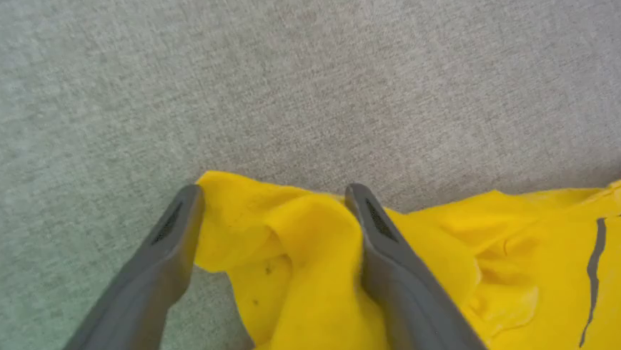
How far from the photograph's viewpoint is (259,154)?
11.2cm

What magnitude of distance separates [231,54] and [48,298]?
8.6 centimetres

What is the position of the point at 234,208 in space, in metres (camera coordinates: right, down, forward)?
(-0.022, 0.010, 0.104)

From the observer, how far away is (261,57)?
11.1 cm

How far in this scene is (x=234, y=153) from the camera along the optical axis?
0.11 metres

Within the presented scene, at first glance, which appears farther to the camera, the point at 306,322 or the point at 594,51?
the point at 594,51

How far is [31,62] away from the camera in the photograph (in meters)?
0.09

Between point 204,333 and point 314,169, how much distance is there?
0.197 ft

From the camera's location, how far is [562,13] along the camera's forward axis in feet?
0.55

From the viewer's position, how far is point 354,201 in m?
0.10

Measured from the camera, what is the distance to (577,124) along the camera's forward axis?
0.17 meters

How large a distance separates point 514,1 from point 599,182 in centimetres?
9.9

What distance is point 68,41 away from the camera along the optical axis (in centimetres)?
9.1

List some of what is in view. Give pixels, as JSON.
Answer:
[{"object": "garment", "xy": [304, 266]}]

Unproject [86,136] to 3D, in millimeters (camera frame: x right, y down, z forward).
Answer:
(-63, -11, 93)

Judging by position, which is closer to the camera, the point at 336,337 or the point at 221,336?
the point at 336,337

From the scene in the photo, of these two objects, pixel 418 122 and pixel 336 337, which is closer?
pixel 336 337

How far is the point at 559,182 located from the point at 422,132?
8.0 cm
